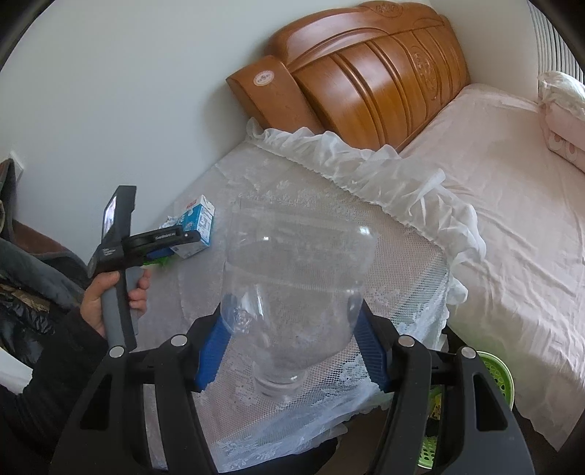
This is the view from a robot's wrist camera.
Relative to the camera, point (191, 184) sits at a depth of 58.5 cm.
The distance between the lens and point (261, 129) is 54.7 cm.
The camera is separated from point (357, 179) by 29.6 cm.
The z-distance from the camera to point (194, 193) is 53.4 cm.
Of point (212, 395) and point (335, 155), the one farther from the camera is point (335, 155).
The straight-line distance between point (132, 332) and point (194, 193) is 40.6 cm.
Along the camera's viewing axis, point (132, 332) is 20.6 cm out.
